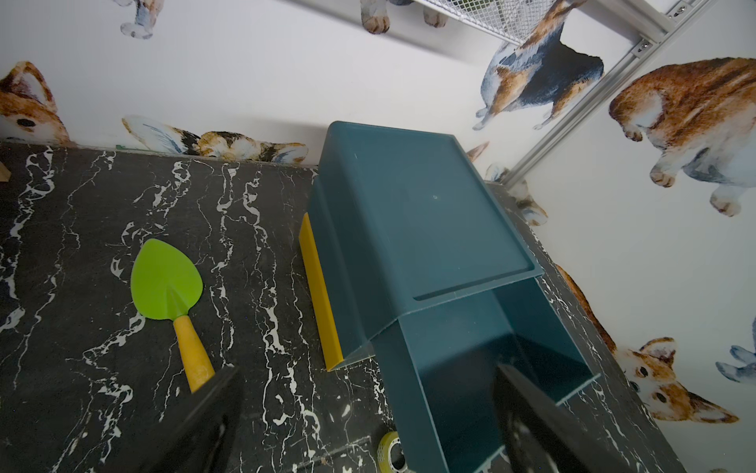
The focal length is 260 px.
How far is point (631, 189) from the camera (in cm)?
60.8
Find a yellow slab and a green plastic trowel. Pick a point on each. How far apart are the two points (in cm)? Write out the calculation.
Yellow slab: pixel (324, 316), depth ≈ 34.1 cm
Green plastic trowel: pixel (166, 281), depth ≈ 33.8 cm
Gap across the image ≈ 20.5 cm
Depth gap = 34.1 − 33.8 = 0.3 cm
Total distance = √(gap across the image² + depth gap²) = √(20.5² + 0.3²) = 20.5 cm
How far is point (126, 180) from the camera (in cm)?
39.5
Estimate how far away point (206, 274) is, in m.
0.368
